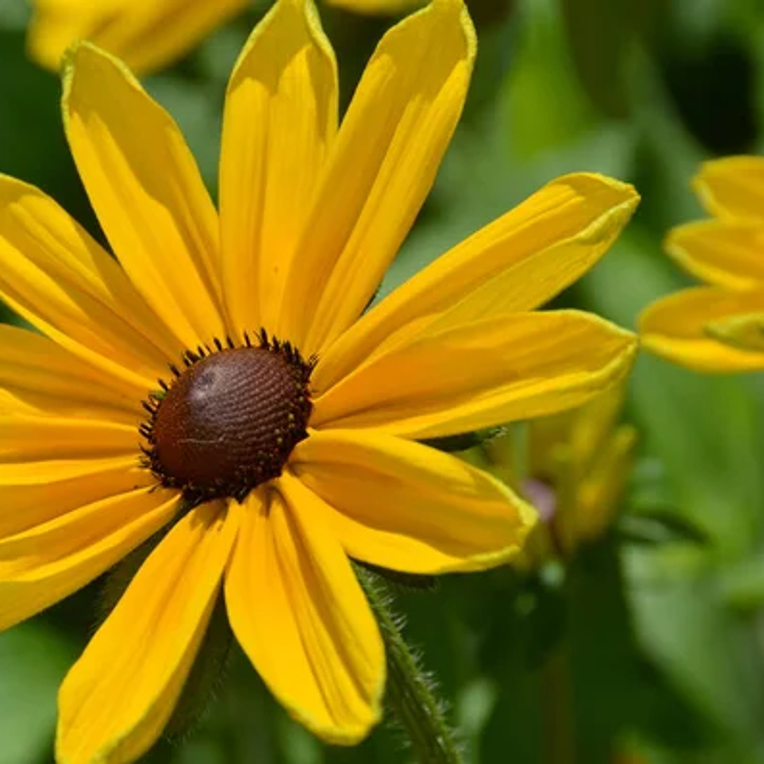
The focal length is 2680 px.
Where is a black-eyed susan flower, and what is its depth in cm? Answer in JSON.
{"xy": [570, 474], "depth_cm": 31.2}
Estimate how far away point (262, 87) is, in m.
0.28
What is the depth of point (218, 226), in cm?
28.3
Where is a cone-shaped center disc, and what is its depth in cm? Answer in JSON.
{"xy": [229, 422], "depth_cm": 26.7}
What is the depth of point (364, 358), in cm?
26.6
